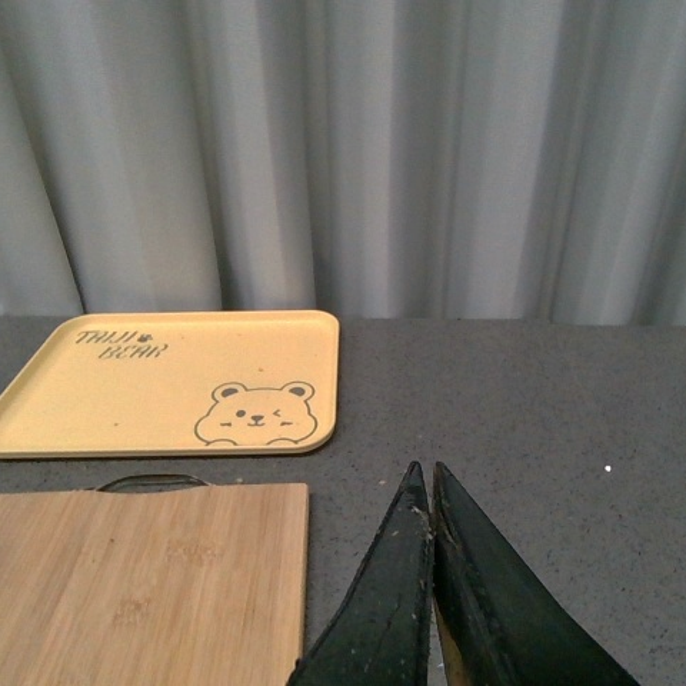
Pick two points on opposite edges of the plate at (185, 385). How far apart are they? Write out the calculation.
Real span: about 31.6 cm
Edges: (8, 388), (336, 381)
Span in the image = sqrt((336 - 8)^2 + (388 - 381)^2) = 328 px
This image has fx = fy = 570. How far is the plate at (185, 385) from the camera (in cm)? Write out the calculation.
Depth = focal length * real span / span in the image = 570 * 31.6 / 328 = 54.9 cm
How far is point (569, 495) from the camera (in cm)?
43.4
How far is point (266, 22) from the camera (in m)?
0.51
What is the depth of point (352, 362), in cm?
59.7
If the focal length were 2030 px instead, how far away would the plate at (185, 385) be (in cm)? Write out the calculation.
Depth = focal length * real span / span in the image = 2030 * 31.6 / 328 = 195.6 cm
